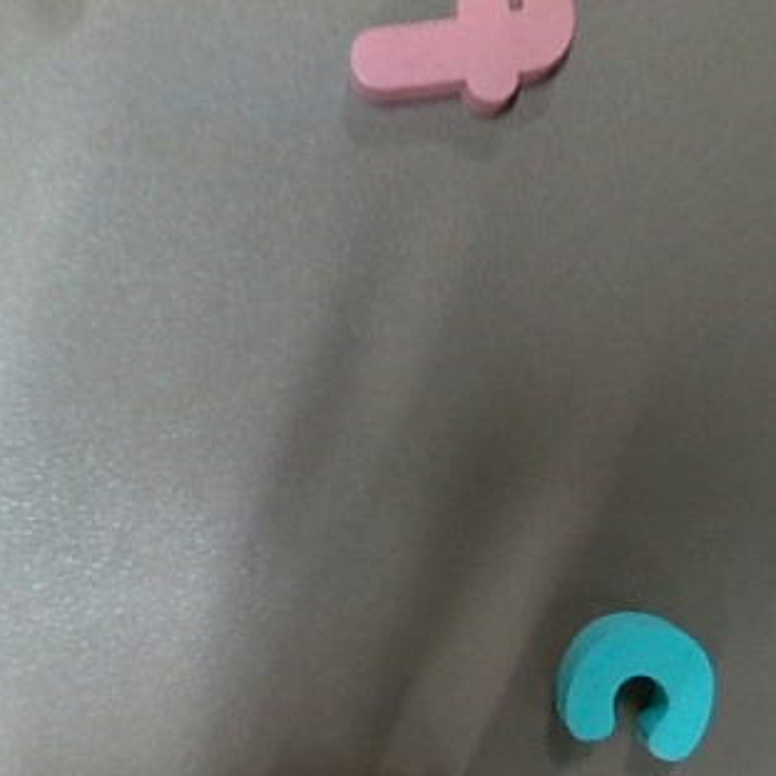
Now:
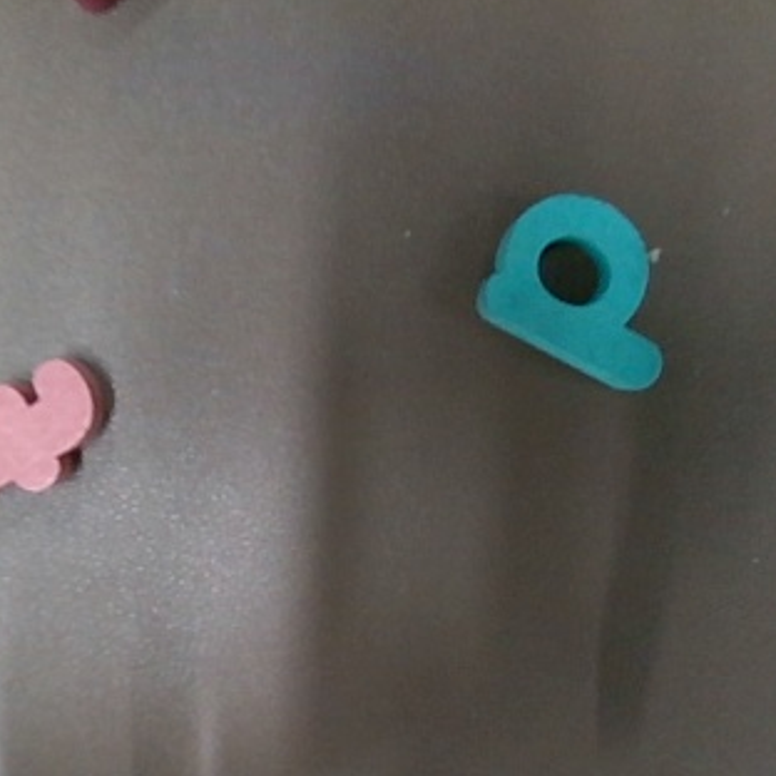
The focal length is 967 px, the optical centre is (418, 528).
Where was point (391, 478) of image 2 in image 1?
out of view
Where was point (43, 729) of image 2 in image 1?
[378, 363]
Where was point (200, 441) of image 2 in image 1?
[637, 125]
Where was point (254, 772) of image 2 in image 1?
[569, 483]
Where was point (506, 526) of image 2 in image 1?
out of view
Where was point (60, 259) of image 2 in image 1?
out of view
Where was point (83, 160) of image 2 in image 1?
out of view
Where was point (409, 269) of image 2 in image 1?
out of view
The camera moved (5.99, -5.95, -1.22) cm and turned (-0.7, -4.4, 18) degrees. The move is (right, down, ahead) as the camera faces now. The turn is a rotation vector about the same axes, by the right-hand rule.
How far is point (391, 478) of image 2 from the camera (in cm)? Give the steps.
Match in image 1: out of view, so can't triangulate
Estimated depth ≈ 16.2 cm
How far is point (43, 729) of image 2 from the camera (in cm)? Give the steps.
Match in image 1: (378, 363)
Lens distortion: small
With the camera's turn undone = (378, 363) rotated by (0.7, 4.4, -18) degrees = (400, 360)
Parallax in y = 360 - 729 = -369 px
Pixels from centre = 360 - 528 = -168 px
Depth = (focal length × move down - pixels from centre × move ahead) / parallax = (967 × (-5.95) - (-168) × (-1.22)) / (-369) = (-5753.65 - 204.96) / (-369) = -5958.61 / (-369) = 16.1 cm
